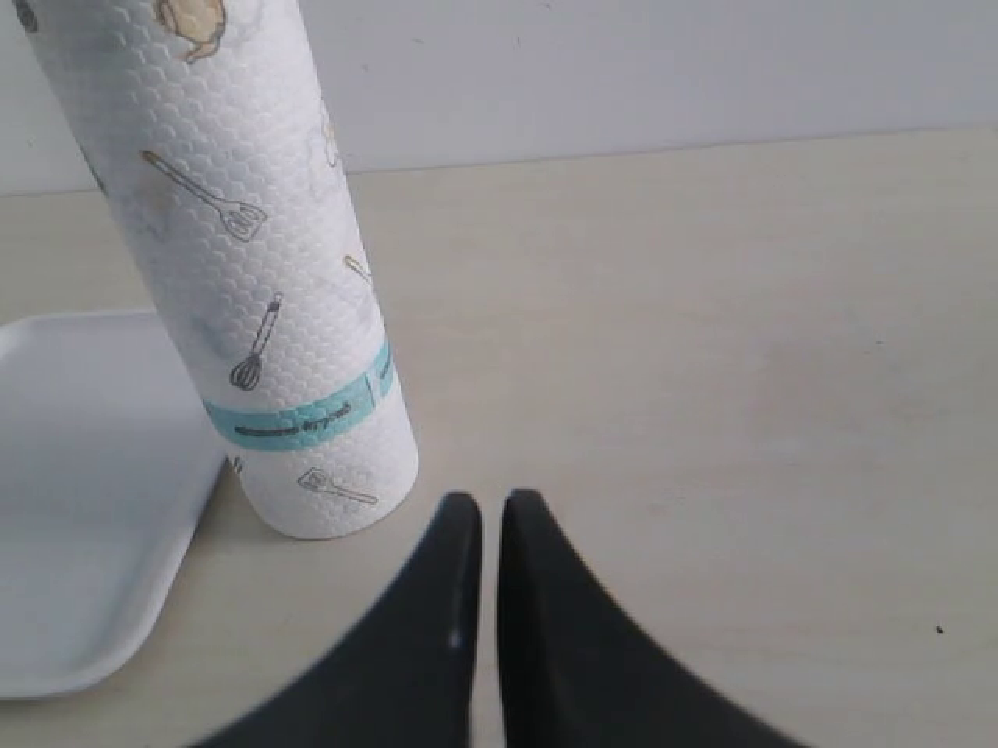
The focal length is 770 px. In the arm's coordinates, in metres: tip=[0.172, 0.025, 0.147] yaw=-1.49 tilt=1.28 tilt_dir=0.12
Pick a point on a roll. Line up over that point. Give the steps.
Roll: at (192, 102)
Spot straight below the gripper: below the image
Error right in the image ~ -0.084 m
Error up in the image ~ 0.147 m
Image right, in the arm's axes = (cos(yaw), sin(yaw)) = (cos(-1.49), sin(-1.49)) = (0.081, -0.997)
Image up, in the arm's axes = (-sin(yaw), cos(yaw)) = (0.997, 0.081)
Move = error right * image right + error up * image up = -0.084 * (0.081, -0.997) + 0.147 * (0.997, 0.081) = (0.140, 0.096) m
Goal = tip + move = (0.172, 0.025) + (0.140, 0.096) = (0.312, 0.121) m
Length of the move = sqrt(0.140**2 + 0.096**2) = 0.170 m
Already lined up (within 0.02 m)? 0.170 >= 0.02, so no
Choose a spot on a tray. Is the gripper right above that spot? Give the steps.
Tray: at (113, 455)
Spot straight below the gripper: below the image
Error right in the image ~ -0.217 m
Error up in the image ~ 0.209 m
Image right, in the arm's axes = (cos(yaw), sin(yaw)) = (cos(-1.49), sin(-1.49)) = (0.081, -0.997)
Image up, in the arm's axes = (-sin(yaw), cos(yaw)) = (0.997, 0.081)
Move = error right * image right + error up * image up = -0.217 * (0.081, -0.997) + 0.209 * (0.997, 0.081) = (0.191, 0.233) m
Goal = tip + move = (0.172, 0.025) + (0.191, 0.233) = (0.363, 0.258) m
Length of the move = sqrt(0.191**2 + 0.233**2) = 0.301 m
Lined up (within 0.02 m)? 0.301 >= 0.02, so no
